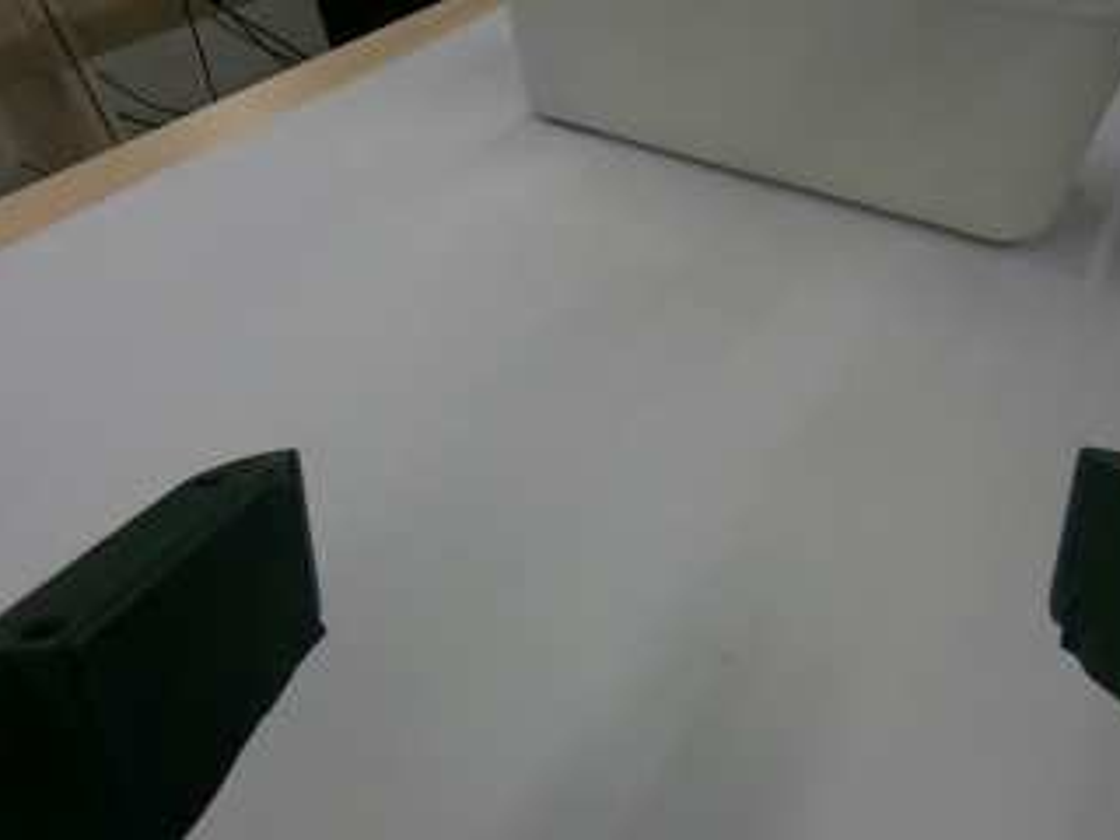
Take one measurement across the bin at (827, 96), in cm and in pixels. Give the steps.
True span ≈ 24.8 cm
Edges: (554, 120), (1100, 120)
Span in the image = 1100 − 554 = 546 px
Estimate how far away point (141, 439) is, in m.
0.249
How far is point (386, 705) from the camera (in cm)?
18.6
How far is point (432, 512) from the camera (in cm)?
22.8
